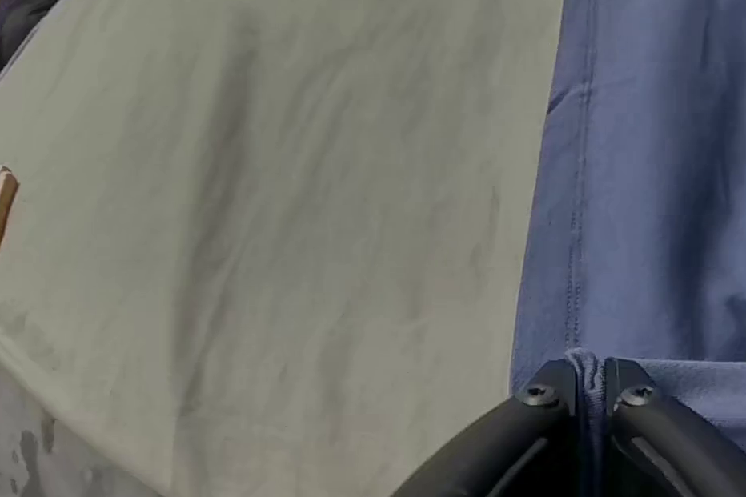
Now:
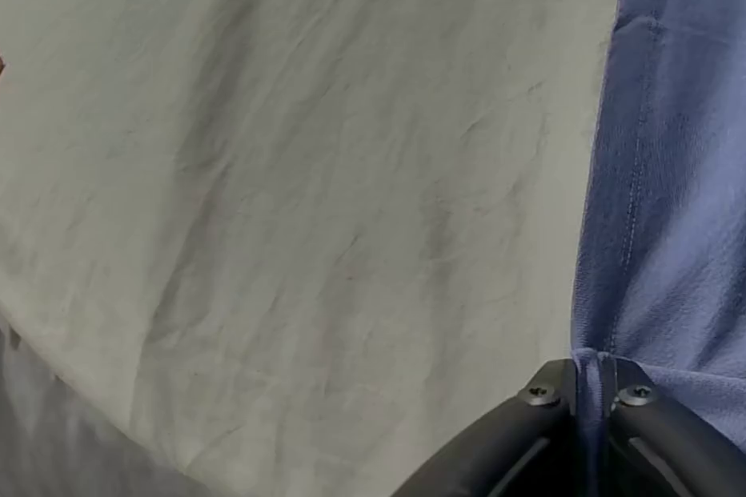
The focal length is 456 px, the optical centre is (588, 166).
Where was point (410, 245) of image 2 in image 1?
[391, 313]
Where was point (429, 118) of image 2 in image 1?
[398, 205]
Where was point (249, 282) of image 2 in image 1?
[262, 357]
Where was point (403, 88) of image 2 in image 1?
[375, 181]
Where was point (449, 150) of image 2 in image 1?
[417, 230]
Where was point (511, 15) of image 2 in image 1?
[460, 105]
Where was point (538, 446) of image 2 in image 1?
on the gripper
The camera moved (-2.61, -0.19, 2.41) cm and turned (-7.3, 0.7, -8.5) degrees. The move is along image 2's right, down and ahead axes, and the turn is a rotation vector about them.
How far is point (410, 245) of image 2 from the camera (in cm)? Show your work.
Match in image 1: (391, 313)
Lens distortion: too large to triangulate
Estimated depth ≈ 14.2 cm
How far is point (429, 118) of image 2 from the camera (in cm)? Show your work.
Match in image 1: (398, 205)
Lens distortion: too large to triangulate
Estimated depth ≈ 16.3 cm
